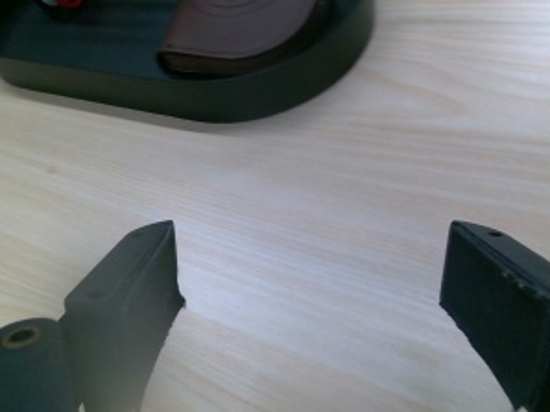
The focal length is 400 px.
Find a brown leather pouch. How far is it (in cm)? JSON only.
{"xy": [207, 41], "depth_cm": 23.1}
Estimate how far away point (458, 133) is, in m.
0.18
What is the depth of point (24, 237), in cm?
20.9
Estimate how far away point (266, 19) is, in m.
0.23
